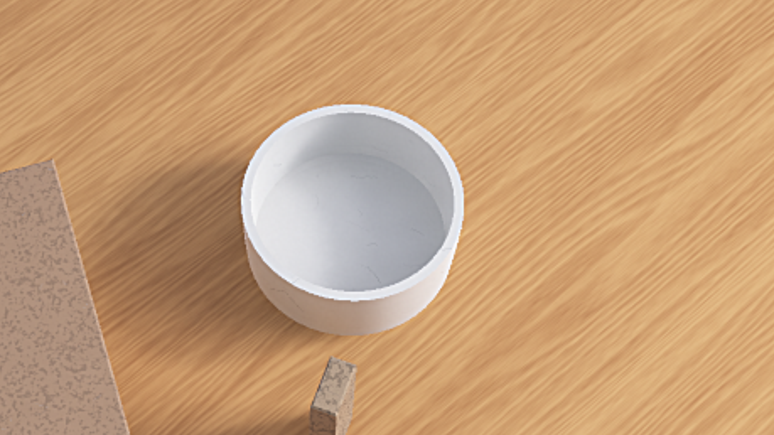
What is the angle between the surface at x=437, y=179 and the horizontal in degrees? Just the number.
88
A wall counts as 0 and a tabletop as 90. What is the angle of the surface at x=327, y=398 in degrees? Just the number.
90
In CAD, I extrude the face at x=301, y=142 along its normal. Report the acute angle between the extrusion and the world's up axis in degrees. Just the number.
88
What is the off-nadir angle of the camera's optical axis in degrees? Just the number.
28
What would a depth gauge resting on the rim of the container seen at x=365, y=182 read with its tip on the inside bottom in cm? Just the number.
3.0
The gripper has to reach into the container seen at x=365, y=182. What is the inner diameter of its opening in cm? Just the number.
7.8
